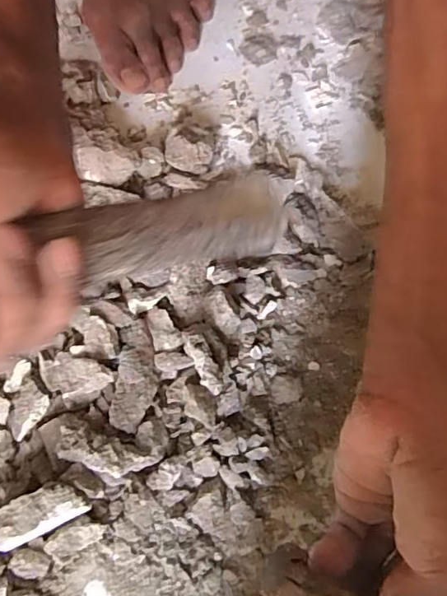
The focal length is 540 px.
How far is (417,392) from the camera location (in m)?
0.21

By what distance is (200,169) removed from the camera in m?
0.39

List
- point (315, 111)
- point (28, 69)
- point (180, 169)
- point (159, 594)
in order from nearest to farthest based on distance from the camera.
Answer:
point (28, 69) → point (159, 594) → point (180, 169) → point (315, 111)

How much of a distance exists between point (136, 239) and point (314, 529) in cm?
24.7

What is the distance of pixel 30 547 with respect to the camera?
32.5cm

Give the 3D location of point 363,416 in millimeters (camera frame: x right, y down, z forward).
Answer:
(57, 49, 222)

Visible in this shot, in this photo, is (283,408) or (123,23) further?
(123,23)

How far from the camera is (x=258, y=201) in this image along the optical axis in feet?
0.81

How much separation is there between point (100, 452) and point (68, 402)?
4.2 centimetres

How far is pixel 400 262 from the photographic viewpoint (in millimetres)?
228

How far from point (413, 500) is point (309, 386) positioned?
6.84 inches

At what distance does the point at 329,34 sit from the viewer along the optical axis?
0.45m

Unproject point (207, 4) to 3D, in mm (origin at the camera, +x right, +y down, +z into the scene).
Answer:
(-13, -238, 438)

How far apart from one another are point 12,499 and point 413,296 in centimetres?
25.3

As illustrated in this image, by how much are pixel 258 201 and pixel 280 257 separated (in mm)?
142

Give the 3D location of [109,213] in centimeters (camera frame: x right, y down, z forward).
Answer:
(-4.5, -3.3, 20.8)

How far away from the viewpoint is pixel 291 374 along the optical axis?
0.37 metres

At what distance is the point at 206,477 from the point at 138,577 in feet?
0.25

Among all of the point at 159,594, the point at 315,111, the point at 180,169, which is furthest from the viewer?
the point at 315,111

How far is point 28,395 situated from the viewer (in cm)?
34.3

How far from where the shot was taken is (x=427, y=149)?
0.742ft

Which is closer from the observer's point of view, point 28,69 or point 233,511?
point 28,69
